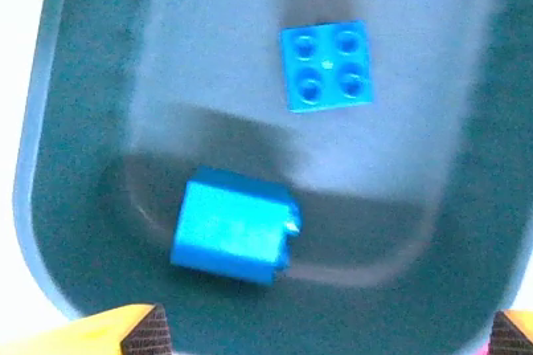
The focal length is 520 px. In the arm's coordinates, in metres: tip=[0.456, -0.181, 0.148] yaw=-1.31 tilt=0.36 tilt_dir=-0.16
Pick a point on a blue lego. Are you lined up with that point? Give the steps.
Blue lego: at (327, 56)
Spot straight below the gripper: (287, 202)
Gap right in the image ≈ 0.016 m
Gap up in the image ≈ 0.054 m
Image right, in the arm's axes = (cos(yaw), sin(yaw)) = (cos(-1.31), sin(-1.31)) = (0.258, -0.966)
Image up, in the arm's axes = (-sin(yaw), cos(yaw)) = (0.966, 0.258)
Move = gap right × image right + gap up × image up = 0.016 × (0.258, -0.966) + 0.054 × (0.966, 0.258) = (0.056, -0.002) m
Target = tip + move = (0.456, -0.181) + (0.056, -0.002) = (0.512, -0.183) m
Length of the move = √(0.056² + (-0.002)²) = 0.056 m
Lined up (within 0.02 m)? 0.056 ≥ 0.02, so no
